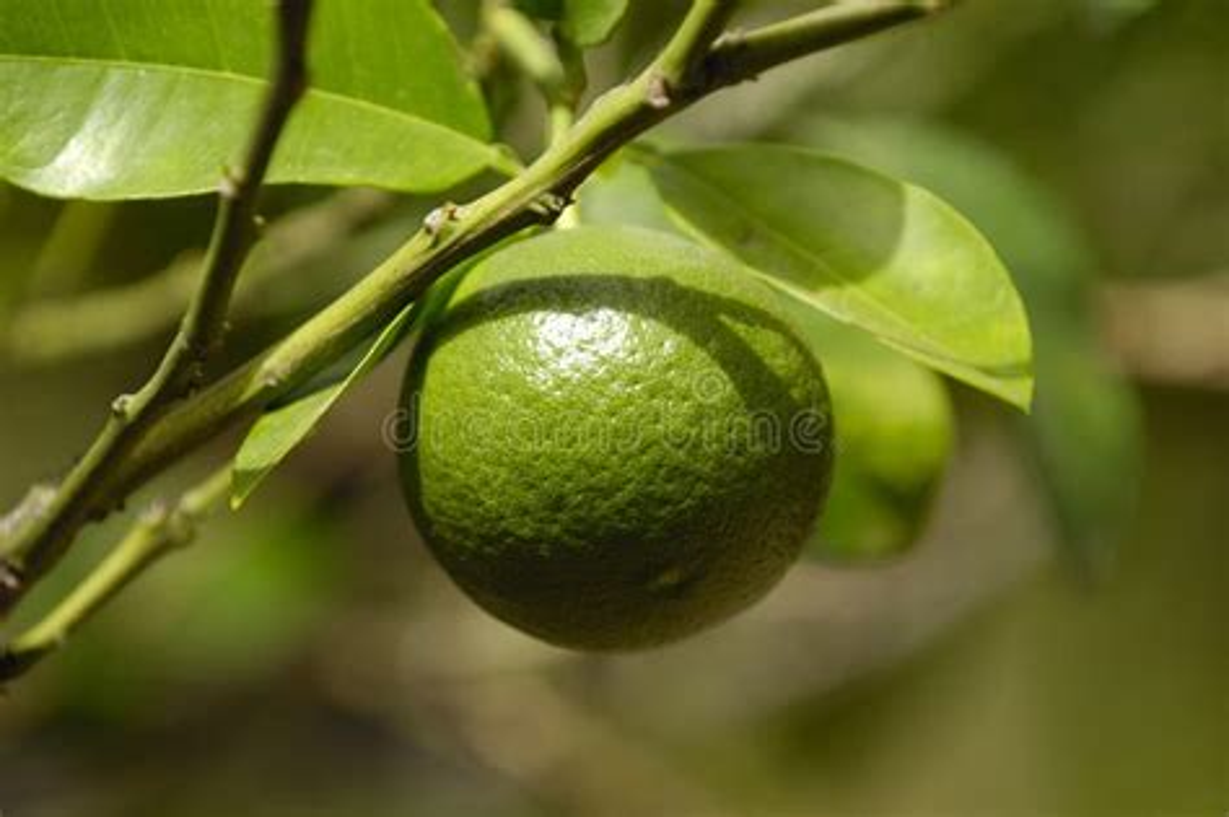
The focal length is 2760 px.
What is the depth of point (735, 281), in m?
0.365
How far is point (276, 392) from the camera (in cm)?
35.6
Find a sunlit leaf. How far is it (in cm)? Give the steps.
Location: (862, 255)
Edges: (657, 154), (1030, 348)
Apparent size = sqrt((1030 - 657)**2 + (348 - 154)**2) = 420 px
Real size ~ 5.8 cm
Depth = focal length * real size / apparent size = 2760 * 5.8 / 420 = 38.1 cm
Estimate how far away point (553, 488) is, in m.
0.353
